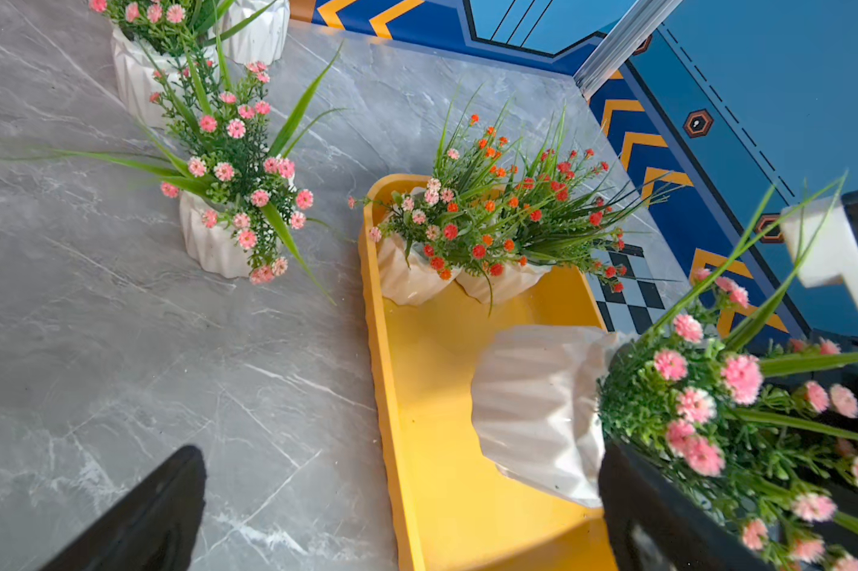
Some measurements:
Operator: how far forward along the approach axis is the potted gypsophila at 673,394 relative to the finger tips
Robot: 61 millimeters
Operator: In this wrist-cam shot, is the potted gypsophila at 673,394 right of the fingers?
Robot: Yes
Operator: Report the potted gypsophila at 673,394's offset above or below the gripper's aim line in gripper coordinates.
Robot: Down: 45 millimeters
